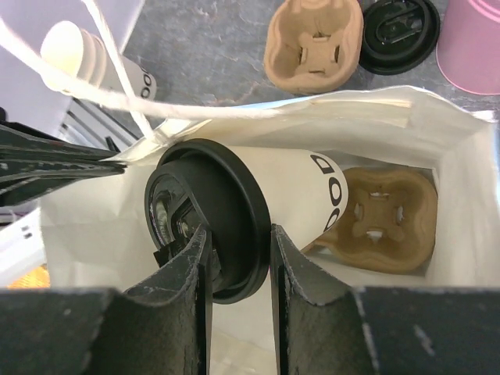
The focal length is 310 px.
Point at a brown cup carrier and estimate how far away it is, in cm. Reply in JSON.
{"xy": [313, 48], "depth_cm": 37.2}
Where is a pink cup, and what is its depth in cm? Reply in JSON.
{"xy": [467, 51], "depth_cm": 25.3}
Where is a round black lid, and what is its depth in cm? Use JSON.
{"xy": [401, 27], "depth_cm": 33.2}
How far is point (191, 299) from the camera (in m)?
0.066
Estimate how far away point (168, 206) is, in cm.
16.5
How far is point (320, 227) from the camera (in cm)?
19.7
